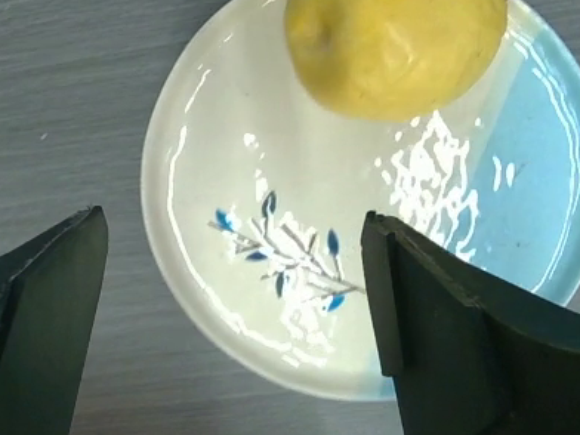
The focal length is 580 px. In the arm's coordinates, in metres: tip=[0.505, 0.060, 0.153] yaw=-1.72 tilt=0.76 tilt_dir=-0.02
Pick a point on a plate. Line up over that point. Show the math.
Plate: at (262, 181)
Going straight down, the gripper lands at: (271, 164)
Offset right in the image ≈ -0.004 m
Offset up in the image ≈ -0.009 m
Image right, in the arm's axes = (cos(yaw), sin(yaw)) = (cos(-1.72), sin(-1.72)) = (-0.149, -0.989)
Image up, in the arm's axes = (-sin(yaw), cos(yaw)) = (0.989, -0.149)
Move = offset right * image right + offset up * image up = -0.004 * (-0.149, -0.989) + (-0.009) * (0.989, -0.149) = (-0.008, 0.005) m
Goal = tip + move = (0.505, 0.060) + (-0.008, 0.005) = (0.497, 0.065) m
Distance to move = sqrt((-0.008)^2 + 0.005^2) = 0.009 m
Already lined up (within 0.02 m)? 0.009 < 0.02, so yes
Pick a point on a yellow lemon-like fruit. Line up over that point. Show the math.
Yellow lemon-like fruit: at (397, 14)
Going straight down, the gripper lands at: (271, 164)
Offset right in the image ≈ 0.045 m
Offset up in the image ≈ 0.058 m
Image right, in the arm's axes = (cos(yaw), sin(yaw)) = (cos(-1.72), sin(-1.72)) = (-0.149, -0.989)
Image up, in the arm's axes = (-sin(yaw), cos(yaw)) = (0.989, -0.149)
Move = offset right * image right + offset up * image up = 0.045 * (-0.149, -0.989) + 0.058 * (0.989, -0.149) = (0.051, -0.053) m
Goal = tip + move = (0.505, 0.060) + (0.051, -0.053) = (0.556, 0.007) m
Distance to move = sqrt(0.051^2 + (-0.053)^2) = 0.074 m
Already lined up (within 0.02 m)? 0.074 >= 0.02, so no
